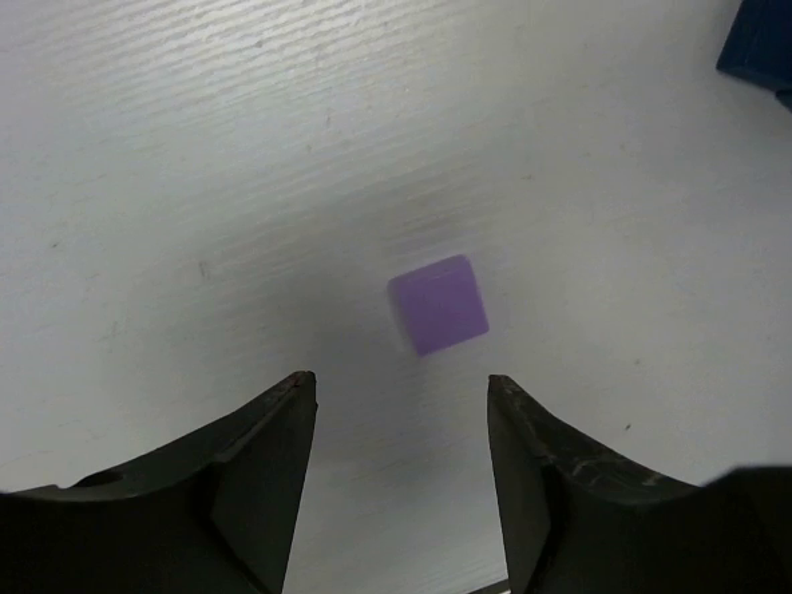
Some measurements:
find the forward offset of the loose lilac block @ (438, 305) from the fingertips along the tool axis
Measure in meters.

approx. 0.051 meters

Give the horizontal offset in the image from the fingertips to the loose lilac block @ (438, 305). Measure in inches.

0.5 inches right

